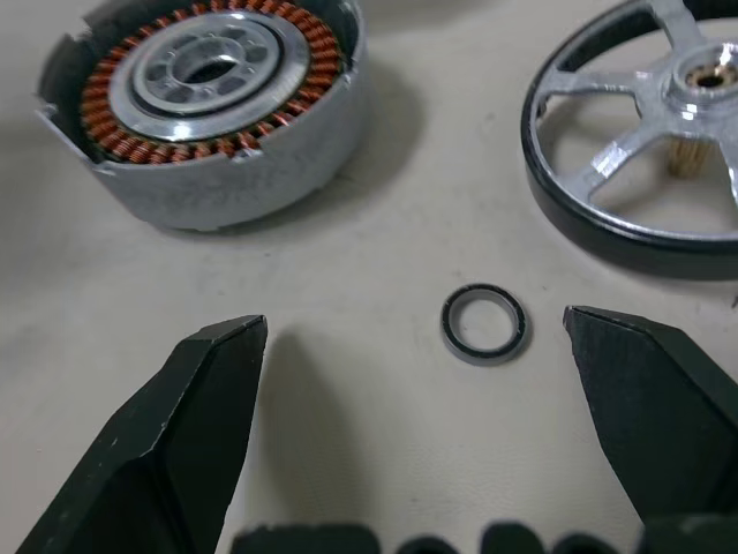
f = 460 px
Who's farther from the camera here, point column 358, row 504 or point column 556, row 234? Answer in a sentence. Depth comparison of point column 358, row 504 and point column 556, row 234: the farther is point column 556, row 234.
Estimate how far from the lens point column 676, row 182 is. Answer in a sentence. The z-distance from the camera to point column 676, row 182 is 0.123 m.
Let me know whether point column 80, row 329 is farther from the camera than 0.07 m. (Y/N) Y.
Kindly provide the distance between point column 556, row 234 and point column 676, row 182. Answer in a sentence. The estimated distance from point column 676, row 182 to point column 556, row 234 is 0.037 m.
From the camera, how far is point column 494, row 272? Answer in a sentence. By my estimate, point column 494, row 272 is 0.118 m from the camera.
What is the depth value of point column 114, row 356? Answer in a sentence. The scene depth at point column 114, row 356 is 0.117 m.
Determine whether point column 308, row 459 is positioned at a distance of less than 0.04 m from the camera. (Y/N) N.
